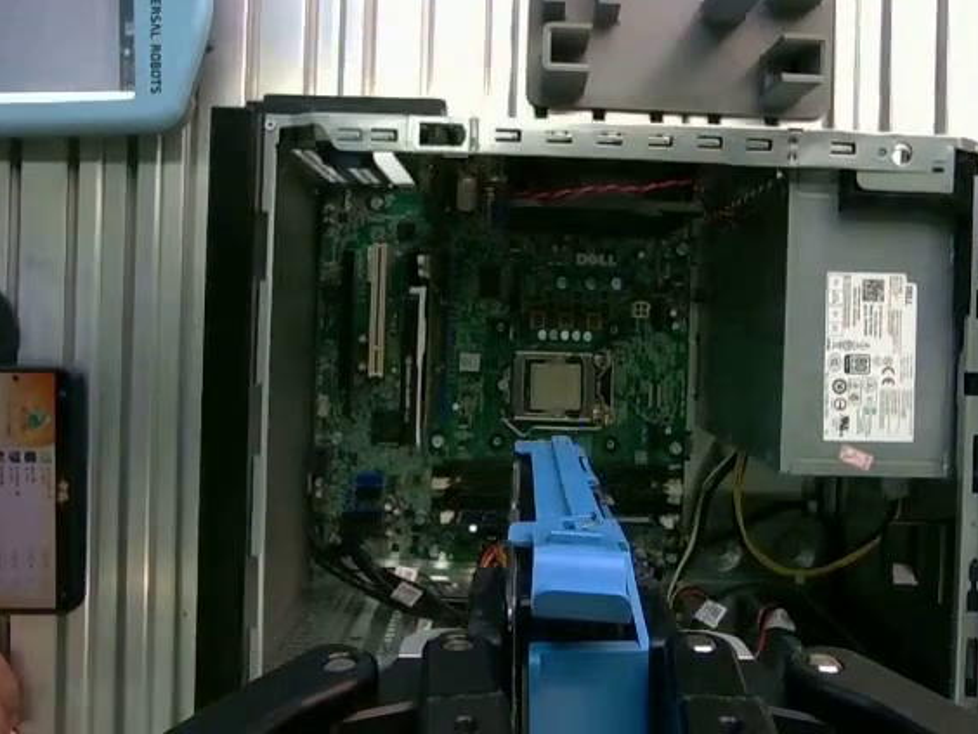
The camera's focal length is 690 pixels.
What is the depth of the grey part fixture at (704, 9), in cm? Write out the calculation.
True size ≈ 20.8 cm
Edge pixels: (529, 9), (831, 9)
Apparent size = 831 - 529 = 302 px
Distance from the camera = focal length × true size / apparent size = 690 × 20.8 / 302 = 47.5 cm
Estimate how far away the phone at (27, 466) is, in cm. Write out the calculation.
True size ≈ 16.3 cm
Edge pixels: (27, 368), (27, 611)
Apparent size = 611 - 368 = 243 px
Distance from the camera = focal length × true size / apparent size = 690 × 16.3 / 243 = 46.3 cm
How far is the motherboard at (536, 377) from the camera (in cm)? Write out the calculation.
True size ≈ 24.4 cm
Edge pixels: (318, 369), (689, 383)
Apparent size = √((689 - 318)² + (383 - 369)²) = 371 px
Distance from the camera = focal length × true size / apparent size = 690 × 24.4 / 371 = 45.4 cm
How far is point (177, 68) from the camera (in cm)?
42.4
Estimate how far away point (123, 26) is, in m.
0.430
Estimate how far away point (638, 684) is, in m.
0.119
